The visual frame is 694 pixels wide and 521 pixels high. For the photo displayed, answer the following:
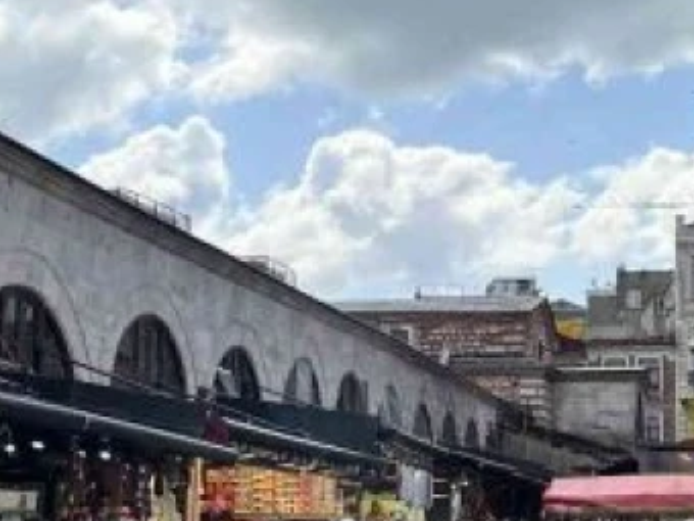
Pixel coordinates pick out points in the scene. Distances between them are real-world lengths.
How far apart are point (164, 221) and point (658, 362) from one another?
5434 cm

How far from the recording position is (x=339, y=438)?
23.6 meters

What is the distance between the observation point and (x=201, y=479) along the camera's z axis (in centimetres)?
2273

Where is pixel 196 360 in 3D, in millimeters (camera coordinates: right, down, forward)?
(-2288, 1522, 25546)

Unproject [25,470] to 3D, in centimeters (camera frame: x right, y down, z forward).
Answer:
(-335, 219, 1736)

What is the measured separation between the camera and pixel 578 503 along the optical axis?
15026 millimetres

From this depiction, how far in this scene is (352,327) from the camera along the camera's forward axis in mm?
35936

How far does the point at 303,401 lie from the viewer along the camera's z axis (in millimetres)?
31879

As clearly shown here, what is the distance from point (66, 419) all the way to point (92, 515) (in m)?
3.71

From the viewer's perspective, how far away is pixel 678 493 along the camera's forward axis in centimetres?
1446

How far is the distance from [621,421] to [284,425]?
46.5 metres

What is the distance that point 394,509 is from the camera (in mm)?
29129

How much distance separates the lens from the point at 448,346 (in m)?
65.5

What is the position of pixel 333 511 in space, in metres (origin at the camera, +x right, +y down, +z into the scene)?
(-0.22, 3.96, 26.59)

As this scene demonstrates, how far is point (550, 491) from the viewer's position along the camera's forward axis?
51.8ft
